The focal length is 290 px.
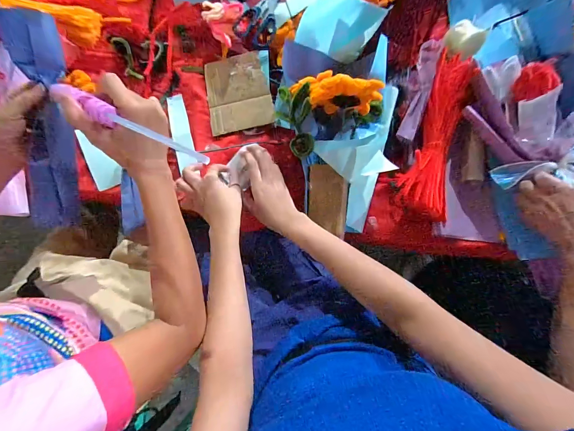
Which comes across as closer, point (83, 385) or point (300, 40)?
point (83, 385)

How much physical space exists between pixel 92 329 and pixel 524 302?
64.8 centimetres

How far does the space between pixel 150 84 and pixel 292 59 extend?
0.938 ft

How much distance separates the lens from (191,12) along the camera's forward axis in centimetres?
58.4

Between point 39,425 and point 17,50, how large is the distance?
0.390m

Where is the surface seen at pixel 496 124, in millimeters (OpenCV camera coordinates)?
(351, -152, 484)

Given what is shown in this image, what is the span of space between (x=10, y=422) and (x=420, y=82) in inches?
26.64

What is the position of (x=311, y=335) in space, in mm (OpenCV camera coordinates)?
(34, 165, 398)

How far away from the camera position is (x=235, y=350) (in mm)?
352

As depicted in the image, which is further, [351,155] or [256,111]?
[256,111]

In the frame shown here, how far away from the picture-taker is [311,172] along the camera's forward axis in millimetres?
489

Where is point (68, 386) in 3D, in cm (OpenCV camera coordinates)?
(-18.3, 14.3, 24.2)

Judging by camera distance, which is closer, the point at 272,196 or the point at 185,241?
the point at 185,241

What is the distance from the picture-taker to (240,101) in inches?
22.16

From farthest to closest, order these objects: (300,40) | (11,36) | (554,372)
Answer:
(300,40), (554,372), (11,36)

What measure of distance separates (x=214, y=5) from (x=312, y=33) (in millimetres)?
185

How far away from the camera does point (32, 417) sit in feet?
0.707

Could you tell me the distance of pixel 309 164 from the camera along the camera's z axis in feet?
1.601

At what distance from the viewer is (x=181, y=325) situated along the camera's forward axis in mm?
332

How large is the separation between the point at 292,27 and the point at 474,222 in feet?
1.643

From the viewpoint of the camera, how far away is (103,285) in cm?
48.1

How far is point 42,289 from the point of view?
437 mm

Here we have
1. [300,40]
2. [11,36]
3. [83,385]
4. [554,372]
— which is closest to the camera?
[83,385]
